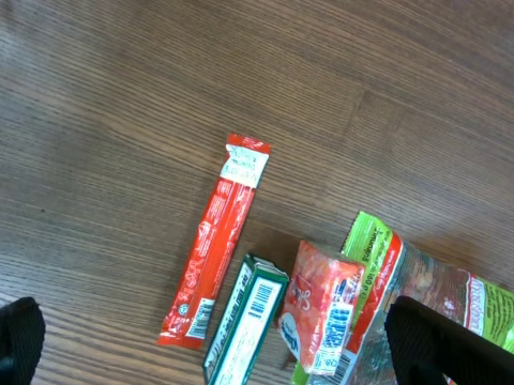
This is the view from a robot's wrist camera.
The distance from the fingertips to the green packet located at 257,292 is 13.4 cm.
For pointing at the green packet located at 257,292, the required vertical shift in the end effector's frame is down.
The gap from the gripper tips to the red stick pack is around 14.3 cm.
